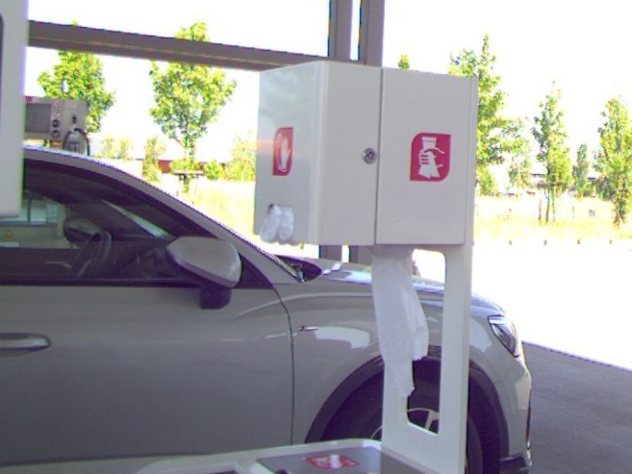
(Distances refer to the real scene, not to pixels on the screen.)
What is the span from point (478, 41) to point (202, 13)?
11.8 m

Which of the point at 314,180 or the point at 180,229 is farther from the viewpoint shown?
the point at 180,229

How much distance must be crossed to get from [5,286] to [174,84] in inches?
840

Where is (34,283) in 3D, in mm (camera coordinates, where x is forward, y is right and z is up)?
(3057, -840, -125)

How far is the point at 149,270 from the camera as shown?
3256 millimetres

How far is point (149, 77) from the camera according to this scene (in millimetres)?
24544

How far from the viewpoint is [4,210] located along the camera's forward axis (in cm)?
153

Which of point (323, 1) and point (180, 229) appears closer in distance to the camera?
point (180, 229)

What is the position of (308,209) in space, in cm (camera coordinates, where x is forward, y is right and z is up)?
(181, -1, 5)

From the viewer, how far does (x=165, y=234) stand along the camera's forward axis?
3214 millimetres

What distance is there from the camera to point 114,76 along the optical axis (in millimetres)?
29226

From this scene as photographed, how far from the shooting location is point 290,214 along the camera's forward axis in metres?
1.95

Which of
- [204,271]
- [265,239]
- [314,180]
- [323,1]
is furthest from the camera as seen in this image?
[323,1]

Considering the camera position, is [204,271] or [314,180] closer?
[314,180]

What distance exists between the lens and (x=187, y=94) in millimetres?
23875

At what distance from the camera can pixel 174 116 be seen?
82.0ft

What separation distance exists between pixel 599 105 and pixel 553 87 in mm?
3264

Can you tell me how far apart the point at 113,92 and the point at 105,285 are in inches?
1065

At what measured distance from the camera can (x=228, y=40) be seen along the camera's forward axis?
8.84 metres

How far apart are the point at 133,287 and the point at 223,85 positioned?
22.3 metres

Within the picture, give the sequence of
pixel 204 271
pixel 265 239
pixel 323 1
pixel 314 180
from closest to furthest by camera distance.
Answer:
1. pixel 314 180
2. pixel 265 239
3. pixel 204 271
4. pixel 323 1

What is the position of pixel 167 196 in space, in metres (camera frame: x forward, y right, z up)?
(3.39, -0.50, 0.14)

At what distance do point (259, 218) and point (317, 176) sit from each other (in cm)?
19
